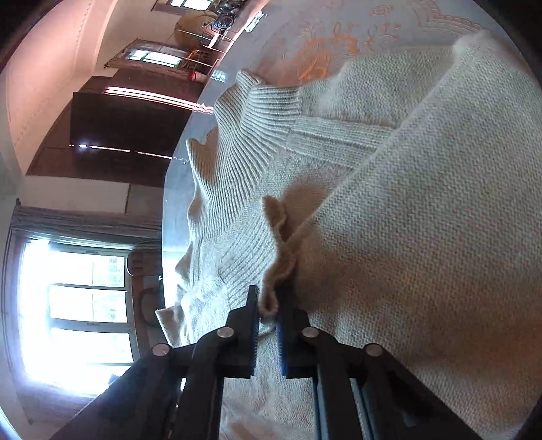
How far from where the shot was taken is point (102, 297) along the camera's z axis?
176.9 cm

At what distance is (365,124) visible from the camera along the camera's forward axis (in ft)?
0.305

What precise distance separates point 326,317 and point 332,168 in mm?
85

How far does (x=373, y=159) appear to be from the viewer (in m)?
0.089

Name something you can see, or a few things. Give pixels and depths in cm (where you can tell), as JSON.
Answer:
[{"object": "bright window", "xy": [78, 304]}, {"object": "sweater", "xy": [423, 203], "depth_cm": 7.0}]

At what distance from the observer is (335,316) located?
10.3cm

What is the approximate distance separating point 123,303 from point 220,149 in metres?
2.490

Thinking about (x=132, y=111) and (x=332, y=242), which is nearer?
(x=332, y=242)

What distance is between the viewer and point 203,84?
3648 mm

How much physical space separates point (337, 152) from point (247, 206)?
0.308ft

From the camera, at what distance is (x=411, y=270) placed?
7.4 centimetres

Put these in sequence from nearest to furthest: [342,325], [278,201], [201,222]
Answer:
[342,325]
[278,201]
[201,222]

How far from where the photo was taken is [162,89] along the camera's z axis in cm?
295.7

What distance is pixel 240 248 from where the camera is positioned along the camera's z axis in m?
0.174

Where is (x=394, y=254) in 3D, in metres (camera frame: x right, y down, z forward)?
(0.058, 0.008, 0.081)

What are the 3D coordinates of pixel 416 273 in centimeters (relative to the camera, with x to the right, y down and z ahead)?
(6.5, 1.6, 7.2)

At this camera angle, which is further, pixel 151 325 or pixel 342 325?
pixel 151 325

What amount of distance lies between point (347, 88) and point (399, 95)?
0.038m
